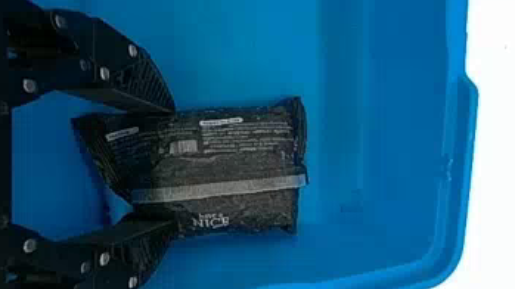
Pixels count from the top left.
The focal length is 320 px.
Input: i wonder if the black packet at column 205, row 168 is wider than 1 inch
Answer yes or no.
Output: yes
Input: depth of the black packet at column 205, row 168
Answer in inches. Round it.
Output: About 7 inches from the camera.
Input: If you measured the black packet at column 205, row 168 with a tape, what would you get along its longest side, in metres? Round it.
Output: About 0.11 metres, I think.
